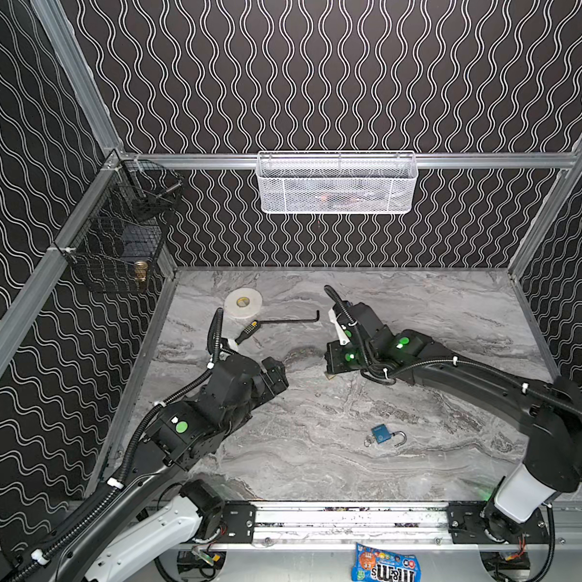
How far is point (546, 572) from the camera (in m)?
0.69
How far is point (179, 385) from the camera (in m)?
0.96
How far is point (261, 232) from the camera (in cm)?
116.5
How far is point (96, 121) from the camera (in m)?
0.85
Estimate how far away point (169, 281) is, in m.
1.25
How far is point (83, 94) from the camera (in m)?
0.80
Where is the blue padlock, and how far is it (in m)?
(381, 433), 0.868 m
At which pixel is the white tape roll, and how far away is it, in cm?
(241, 302), 113.1 cm
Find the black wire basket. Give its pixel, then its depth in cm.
(116, 242), 95.6 cm
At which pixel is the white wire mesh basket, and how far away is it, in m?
(333, 183), 0.615 m
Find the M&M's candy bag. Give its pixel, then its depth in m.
(370, 564), 0.701 m
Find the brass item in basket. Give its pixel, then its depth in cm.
(141, 267), 82.1 cm
